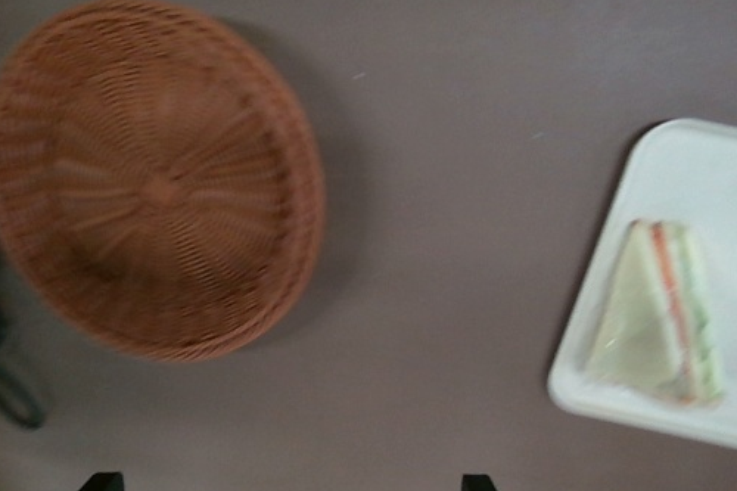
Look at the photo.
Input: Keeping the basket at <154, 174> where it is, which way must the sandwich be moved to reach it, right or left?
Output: left
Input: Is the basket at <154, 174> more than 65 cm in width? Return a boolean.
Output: false
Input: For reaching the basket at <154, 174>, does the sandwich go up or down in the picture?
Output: up
